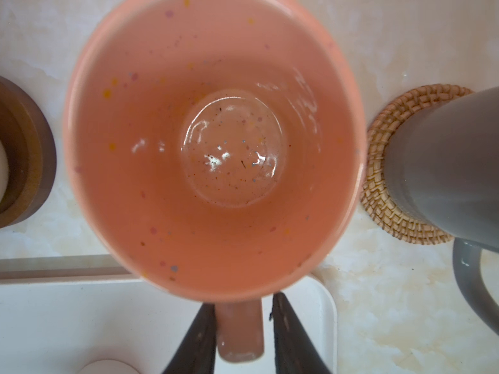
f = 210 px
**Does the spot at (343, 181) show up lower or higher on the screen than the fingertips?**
higher

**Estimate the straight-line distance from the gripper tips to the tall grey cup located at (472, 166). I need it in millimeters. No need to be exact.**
about 113 mm

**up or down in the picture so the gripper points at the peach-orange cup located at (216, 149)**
up

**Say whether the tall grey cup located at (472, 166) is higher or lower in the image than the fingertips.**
higher

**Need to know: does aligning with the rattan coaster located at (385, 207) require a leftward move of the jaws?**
nope

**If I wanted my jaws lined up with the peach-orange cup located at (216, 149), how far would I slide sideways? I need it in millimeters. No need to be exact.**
16 mm to the left

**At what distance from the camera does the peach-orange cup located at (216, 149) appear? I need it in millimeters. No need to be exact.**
about 145 mm

